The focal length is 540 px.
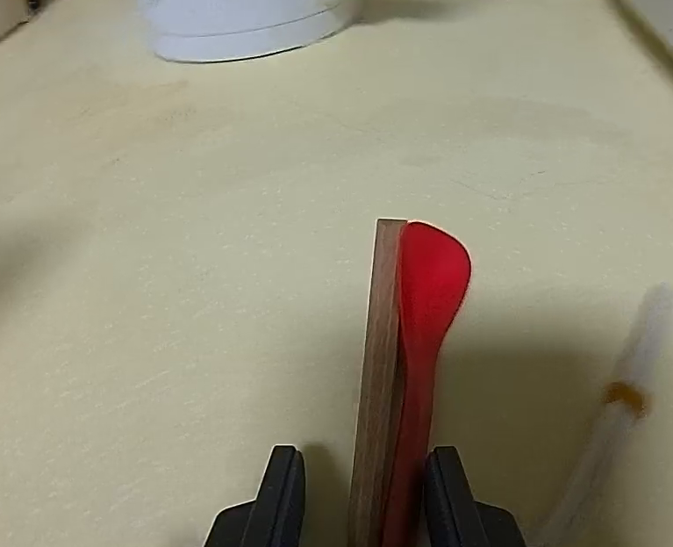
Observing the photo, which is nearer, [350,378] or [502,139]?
[350,378]

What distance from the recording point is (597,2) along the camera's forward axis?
0.35 meters

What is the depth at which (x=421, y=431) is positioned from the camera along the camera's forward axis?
130 millimetres

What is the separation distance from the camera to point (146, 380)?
153 millimetres

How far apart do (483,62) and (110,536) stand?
10.88 inches

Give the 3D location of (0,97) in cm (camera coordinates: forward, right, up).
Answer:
(30.9, -23.2, 12.8)

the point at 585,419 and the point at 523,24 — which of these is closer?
the point at 585,419

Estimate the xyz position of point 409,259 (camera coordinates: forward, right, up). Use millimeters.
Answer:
(168, 23, 4)

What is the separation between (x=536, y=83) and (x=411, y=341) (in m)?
0.18

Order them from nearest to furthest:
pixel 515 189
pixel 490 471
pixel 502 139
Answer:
pixel 490 471
pixel 515 189
pixel 502 139

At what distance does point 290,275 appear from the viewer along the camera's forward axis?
0.18 meters

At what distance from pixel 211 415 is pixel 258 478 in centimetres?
2.4

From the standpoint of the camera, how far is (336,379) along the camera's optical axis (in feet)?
0.49

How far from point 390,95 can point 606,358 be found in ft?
0.53

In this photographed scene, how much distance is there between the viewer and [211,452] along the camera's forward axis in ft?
0.45

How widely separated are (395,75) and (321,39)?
0.211 feet

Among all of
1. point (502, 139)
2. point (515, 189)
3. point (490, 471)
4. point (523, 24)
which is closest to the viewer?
point (490, 471)

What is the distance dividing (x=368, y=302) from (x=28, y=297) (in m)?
0.13

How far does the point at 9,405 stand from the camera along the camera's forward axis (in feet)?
0.49

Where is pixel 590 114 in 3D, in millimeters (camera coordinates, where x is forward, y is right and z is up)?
(236, 122, 80)

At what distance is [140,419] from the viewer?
0.14 meters

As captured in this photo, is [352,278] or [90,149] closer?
[352,278]

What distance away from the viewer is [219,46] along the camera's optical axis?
28.5cm
